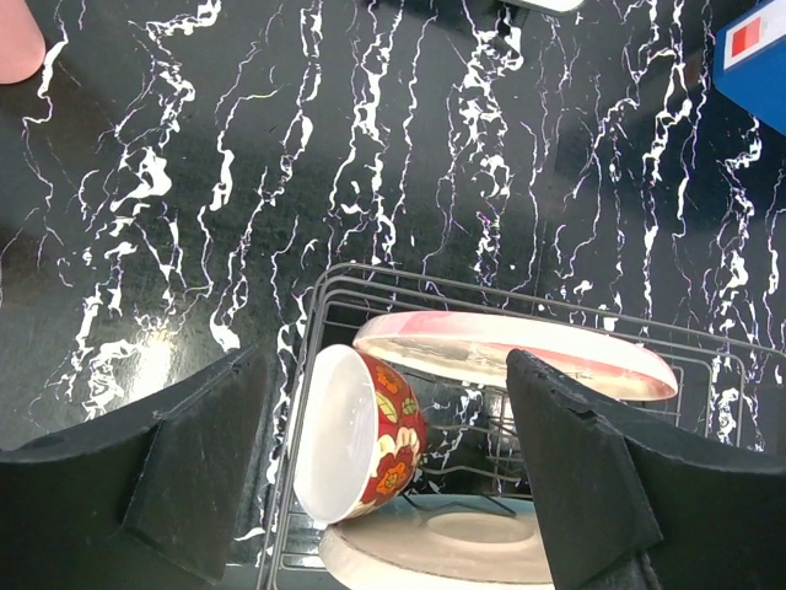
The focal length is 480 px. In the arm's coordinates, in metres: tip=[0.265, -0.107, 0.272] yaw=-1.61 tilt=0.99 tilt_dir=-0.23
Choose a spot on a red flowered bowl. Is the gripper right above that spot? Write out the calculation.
Red flowered bowl: at (364, 427)
Spot straight below the gripper: (306, 352)
Gap right in the image ≈ 0.024 m
Gap up in the image ≈ -0.043 m
Image right, in the arm's axes = (cos(yaw), sin(yaw)) = (cos(-1.61), sin(-1.61)) = (-0.039, -0.999)
Image up, in the arm's axes = (-sin(yaw), cos(yaw)) = (0.999, -0.039)
Move = gap right × image right + gap up × image up = 0.024 × (-0.039, -0.999) + (-0.043) × (0.999, -0.039) = (-0.044, -0.022) m
Target = tip + move = (0.265, -0.107) + (-0.044, -0.022) = (0.221, -0.129) m
Distance to move = √((-0.044)² + (-0.022)²) = 0.049 m
Lined up (within 0.02 m)? 0.049 ≥ 0.02, so no
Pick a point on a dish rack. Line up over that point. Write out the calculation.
Dish rack: at (473, 454)
Spot straight below the gripper: (306, 352)
Gap right in the image ≈ 0.153 m
Gap up in the image ≈ -0.091 m
Image right, in the arm's axes = (cos(yaw), sin(yaw)) = (cos(-1.61), sin(-1.61)) = (-0.039, -0.999)
Image up, in the arm's axes = (-sin(yaw), cos(yaw)) = (0.999, -0.039)
Move = gap right × image right + gap up × image up = 0.153 × (-0.039, -0.999) + (-0.091) × (0.999, -0.039) = (-0.097, -0.149) m
Target = tip + move = (0.265, -0.107) + (-0.097, -0.149) = (0.168, -0.256) m
Distance to move = √((-0.097)² + (-0.149)²) = 0.178 m
Lined up already (within 0.02 m)? 0.178 ≥ 0.02, so no
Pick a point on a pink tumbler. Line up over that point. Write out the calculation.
Pink tumbler: at (22, 49)
Spot straight below the gripper: (306, 352)
Gap right in the image ≈ -0.210 m
Gap up in the image ≈ 0.214 m
Image right, in the arm's axes = (cos(yaw), sin(yaw)) = (cos(-1.61), sin(-1.61)) = (-0.039, -0.999)
Image up, in the arm's axes = (-sin(yaw), cos(yaw)) = (0.999, -0.039)
Move = gap right × image right + gap up × image up = -0.210 × (-0.039, -0.999) + 0.214 × (0.999, -0.039) = (0.222, 0.201) m
Target = tip + move = (0.265, -0.107) + (0.222, 0.201) = (0.487, 0.094) m
Distance to move = √(0.222² + 0.201²) = 0.299 m
Lined up already (within 0.02 m)? 0.299 ≥ 0.02, so no
